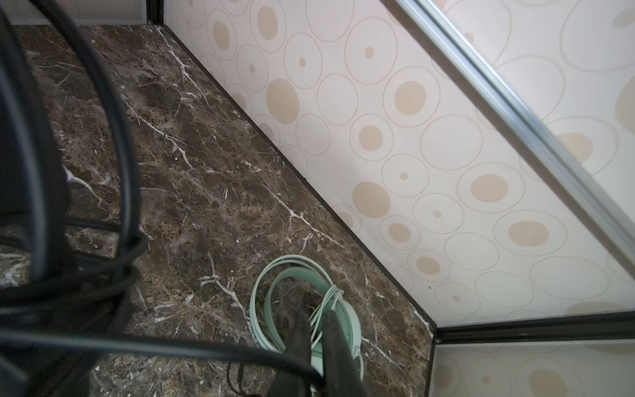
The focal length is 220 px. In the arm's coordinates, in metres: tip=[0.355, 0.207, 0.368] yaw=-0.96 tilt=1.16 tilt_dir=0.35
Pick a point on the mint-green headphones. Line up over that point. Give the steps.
Mint-green headphones: at (349, 319)
Where the gripper would land: (198, 355)
Gap right in the image ≈ 0.219 m
Gap up in the image ≈ 0.047 m
Image right, in the arm's axes = (cos(yaw), sin(yaw)) = (cos(-0.96), sin(-0.96)) = (0.574, -0.819)
Image up, in the arm's axes = (-sin(yaw), cos(yaw)) = (0.819, 0.574)
Move = gap right × image right + gap up × image up = 0.219 × (0.574, -0.819) + 0.047 × (0.819, 0.574) = (0.164, -0.152) m
Goal = tip + move = (0.355, 0.207) + (0.164, -0.152) = (0.519, 0.055) m
Length of the move = √(0.164² + (-0.152)²) = 0.224 m
Lined up already (within 0.02 m)? 0.224 ≥ 0.02, so no
